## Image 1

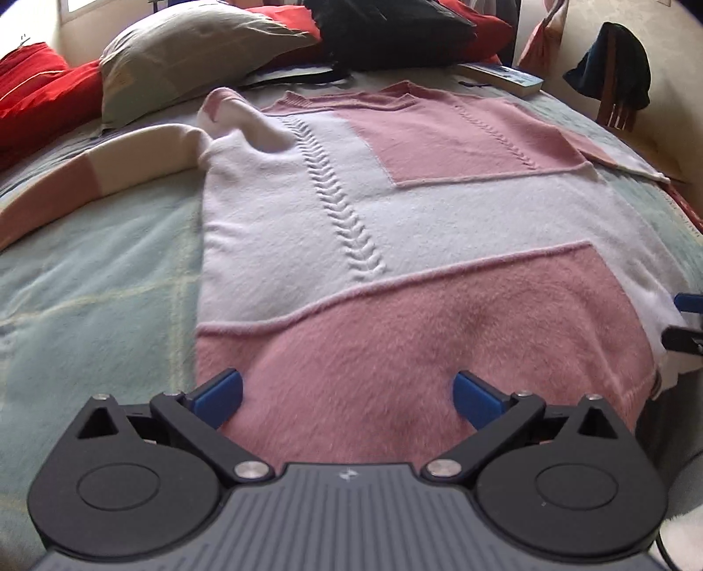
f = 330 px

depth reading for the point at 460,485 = 2 inches
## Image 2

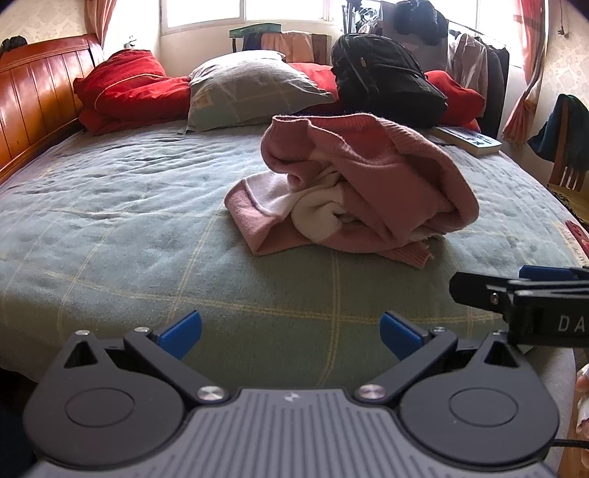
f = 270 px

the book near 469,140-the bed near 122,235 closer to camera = the bed
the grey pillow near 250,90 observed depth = 28 inches
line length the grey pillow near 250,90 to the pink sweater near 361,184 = 25 inches
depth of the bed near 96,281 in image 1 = 7 inches
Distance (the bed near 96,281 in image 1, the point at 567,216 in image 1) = 15 inches
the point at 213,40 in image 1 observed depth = 17 inches
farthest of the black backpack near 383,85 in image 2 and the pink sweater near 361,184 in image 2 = the black backpack
